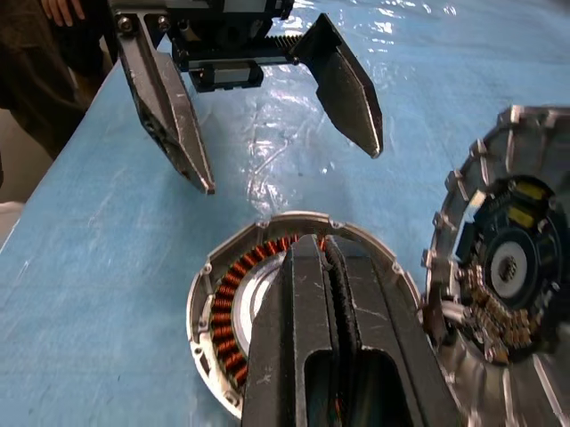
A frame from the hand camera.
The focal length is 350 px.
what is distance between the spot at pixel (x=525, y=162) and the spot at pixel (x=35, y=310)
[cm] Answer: 20.8 cm
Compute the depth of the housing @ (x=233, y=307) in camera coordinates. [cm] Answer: 14.4 cm
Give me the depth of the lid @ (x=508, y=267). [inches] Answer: 3.9 in
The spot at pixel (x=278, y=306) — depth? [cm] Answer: 7.0 cm
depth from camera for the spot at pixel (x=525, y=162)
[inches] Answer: 3.8 in
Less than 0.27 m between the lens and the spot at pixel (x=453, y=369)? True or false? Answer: true
